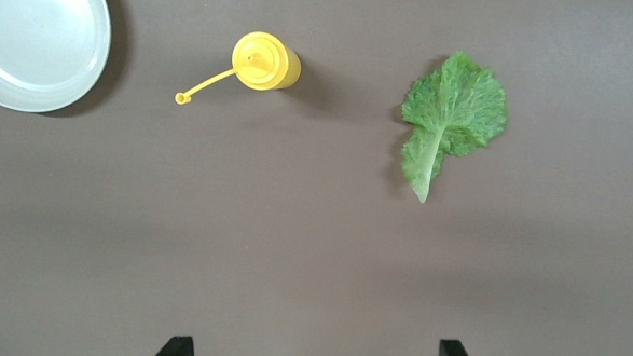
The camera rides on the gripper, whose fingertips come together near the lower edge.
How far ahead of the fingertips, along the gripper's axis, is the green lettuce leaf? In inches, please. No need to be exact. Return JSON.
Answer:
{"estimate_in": 13}
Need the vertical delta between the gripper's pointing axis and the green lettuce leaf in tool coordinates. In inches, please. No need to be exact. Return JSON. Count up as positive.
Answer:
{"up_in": 5}
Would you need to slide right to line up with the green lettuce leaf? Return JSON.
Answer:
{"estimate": true}
